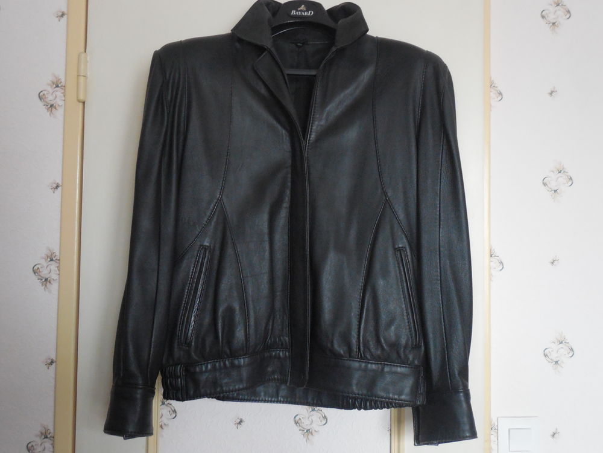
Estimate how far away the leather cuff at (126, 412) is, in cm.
104.0
